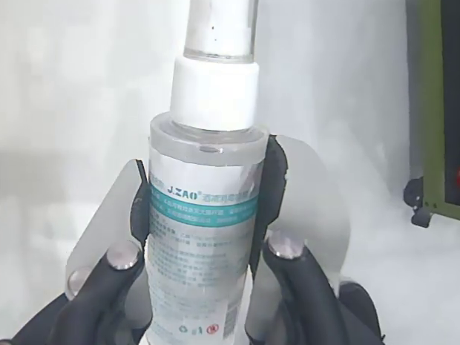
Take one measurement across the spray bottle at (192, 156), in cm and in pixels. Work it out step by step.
Real size: about 3.4 cm
Endpoints: (150, 150), (261, 167)
Size in the image = sqrt((261 - 150)^2 + (167 - 150)^2) = 112 px
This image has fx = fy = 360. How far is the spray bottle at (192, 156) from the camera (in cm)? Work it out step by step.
Distance = focal length * real size / size in the image = 360 * 3.4 / 112 = 10.9 cm
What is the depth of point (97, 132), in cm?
26.4
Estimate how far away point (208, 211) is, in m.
0.11
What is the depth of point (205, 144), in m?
0.10
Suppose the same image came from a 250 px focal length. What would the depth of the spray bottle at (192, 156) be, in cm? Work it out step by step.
Distance = focal length * real size / size in the image = 250 * 3.4 / 112 = 7.6 cm
